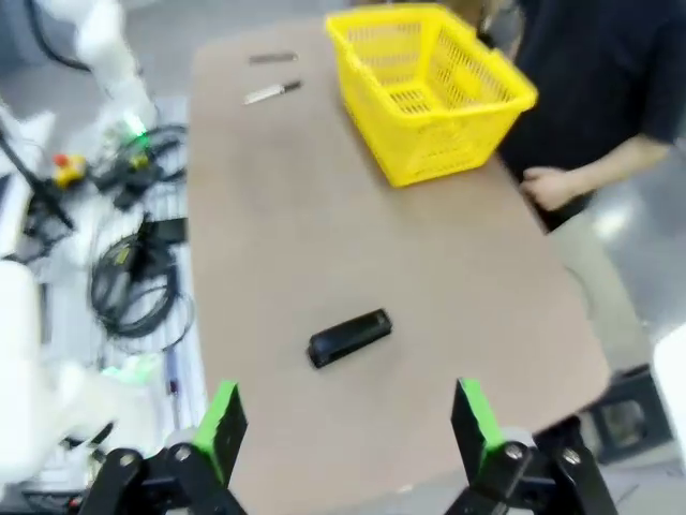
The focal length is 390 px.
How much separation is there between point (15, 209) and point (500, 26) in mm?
3458

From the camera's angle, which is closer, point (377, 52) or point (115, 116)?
point (377, 52)

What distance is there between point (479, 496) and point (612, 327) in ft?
6.249

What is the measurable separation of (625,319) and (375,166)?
161.3cm

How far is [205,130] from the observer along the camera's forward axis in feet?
2.478

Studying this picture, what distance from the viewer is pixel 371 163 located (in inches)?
27.58

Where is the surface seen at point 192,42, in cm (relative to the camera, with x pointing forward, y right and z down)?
(261.9, -122.4, -180.8)

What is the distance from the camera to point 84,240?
31.17 inches

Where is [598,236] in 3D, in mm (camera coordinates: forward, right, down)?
(1737, 1343, -154)

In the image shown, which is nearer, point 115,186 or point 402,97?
point 402,97

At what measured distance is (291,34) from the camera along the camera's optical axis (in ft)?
3.134

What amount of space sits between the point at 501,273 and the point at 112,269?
769 millimetres

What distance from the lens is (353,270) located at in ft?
1.936

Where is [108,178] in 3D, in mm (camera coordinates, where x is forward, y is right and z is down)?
(847, -597, -222)

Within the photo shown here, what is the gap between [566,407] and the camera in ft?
1.579

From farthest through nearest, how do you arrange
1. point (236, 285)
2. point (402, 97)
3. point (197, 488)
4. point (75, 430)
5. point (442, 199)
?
point (402, 97), point (442, 199), point (236, 285), point (75, 430), point (197, 488)

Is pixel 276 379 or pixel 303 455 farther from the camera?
pixel 276 379

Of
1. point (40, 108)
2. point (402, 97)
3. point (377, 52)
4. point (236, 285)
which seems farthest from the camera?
point (40, 108)

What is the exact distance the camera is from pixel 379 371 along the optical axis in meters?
0.515

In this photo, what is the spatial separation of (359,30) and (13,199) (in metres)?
1.006

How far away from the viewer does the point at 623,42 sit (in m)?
0.465

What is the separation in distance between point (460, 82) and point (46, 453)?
87.9cm

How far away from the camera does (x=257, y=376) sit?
0.510 meters
